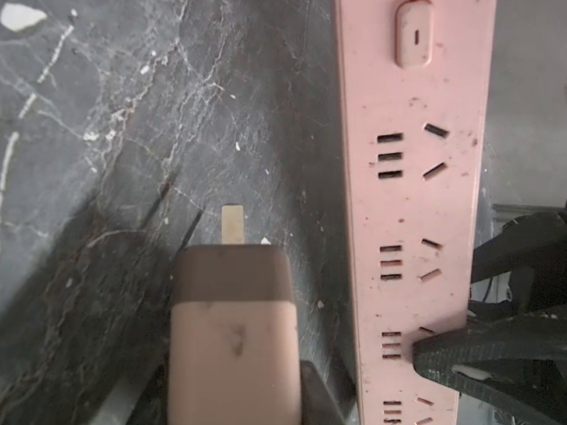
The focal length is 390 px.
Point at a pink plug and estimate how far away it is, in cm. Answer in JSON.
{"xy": [234, 380], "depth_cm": 7.4}
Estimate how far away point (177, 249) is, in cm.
11.1
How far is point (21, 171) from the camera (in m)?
0.079
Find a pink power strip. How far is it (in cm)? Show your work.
Location: (416, 199)
Endpoints: (343, 137), (482, 148)
Size in pixels = √((482 - 343)² + (148 - 137)²) = 139 px
True size ≈ 4.3 cm
Distance from the camera = focal length × true size / size in pixels = 390 × 4.3 / 139 = 12.1 cm
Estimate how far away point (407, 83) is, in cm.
11.4
